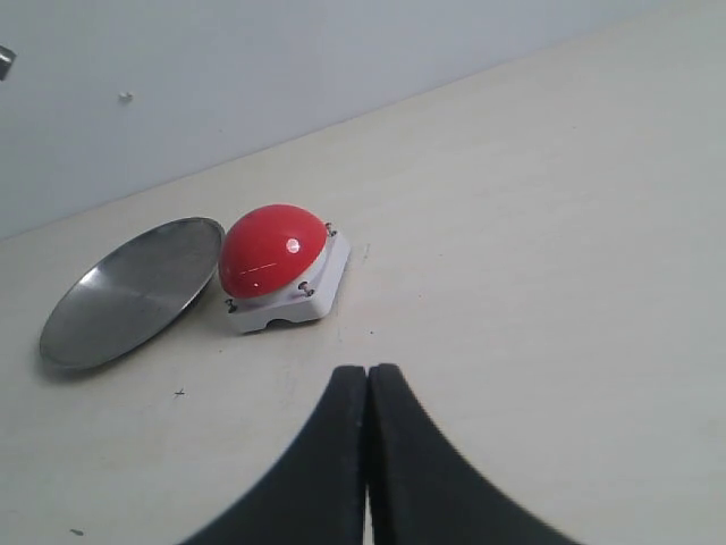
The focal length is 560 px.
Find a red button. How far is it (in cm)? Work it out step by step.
Pixel: (276, 241)
Opposite edges: (226, 291), (305, 211)
Span in pixels = sqrt((305 - 226)^2 + (291 - 211)^2) = 112 px
Real span ≈ 8.7 cm
Depth = focal length * real span / span in pixels = 560 * 8.7 / 112 = 43.5 cm
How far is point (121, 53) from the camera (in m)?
0.69
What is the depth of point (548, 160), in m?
0.46
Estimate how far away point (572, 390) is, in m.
0.29
